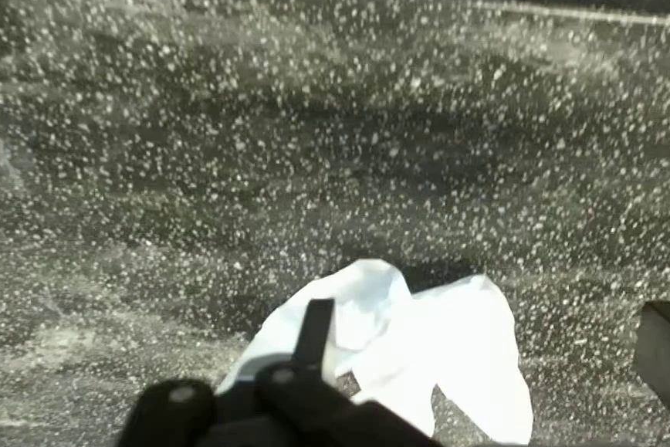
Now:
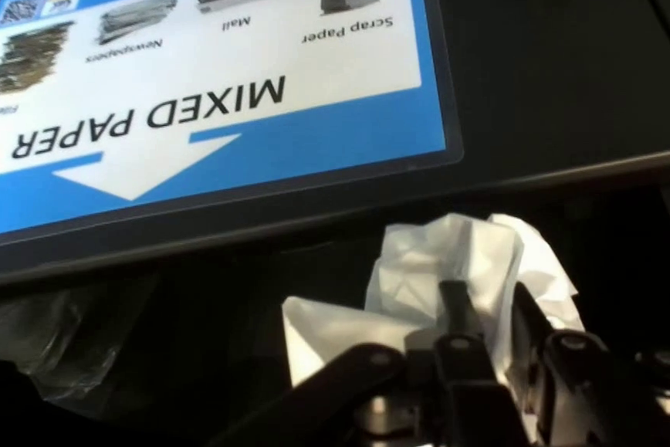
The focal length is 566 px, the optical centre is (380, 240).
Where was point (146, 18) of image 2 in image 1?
out of view
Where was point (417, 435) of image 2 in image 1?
on the gripper
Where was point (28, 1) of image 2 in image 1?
out of view
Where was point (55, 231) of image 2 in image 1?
out of view
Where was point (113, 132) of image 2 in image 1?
out of view
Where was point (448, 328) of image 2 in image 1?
on the gripper
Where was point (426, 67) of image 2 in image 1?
out of view
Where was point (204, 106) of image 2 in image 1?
out of view
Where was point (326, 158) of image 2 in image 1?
out of view
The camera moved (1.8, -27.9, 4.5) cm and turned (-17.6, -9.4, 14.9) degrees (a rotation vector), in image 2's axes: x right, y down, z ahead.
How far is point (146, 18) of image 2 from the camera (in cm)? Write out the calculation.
Same point in image 1: out of view, so can't triangulate
Estimated depth ≈ 33.0 cm
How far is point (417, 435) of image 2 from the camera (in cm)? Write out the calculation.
Same point in image 1: it moves with the camera, so can't triangulate
Estimated depth ≈ 12.3 cm
